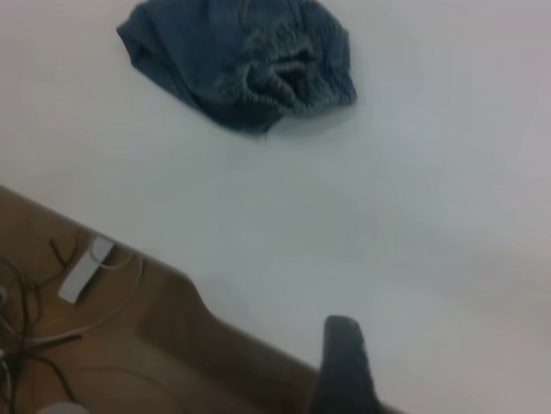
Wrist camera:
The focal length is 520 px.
**Question:** Which object lies further away from the lens, the spot at pixel 36,284 or the spot at pixel 478,314?
1) the spot at pixel 36,284
2) the spot at pixel 478,314
**Answer:** 1

**Question:** Is the spot at pixel 157,235 more than 300 mm from where the picture was taken?
1) Yes
2) No
**Answer:** 1

**Question:** How far is the spot at pixel 82,224 from where the picture was taken?
1) 571 mm
2) 243 mm
3) 373 mm
4) 874 mm
**Answer:** 1

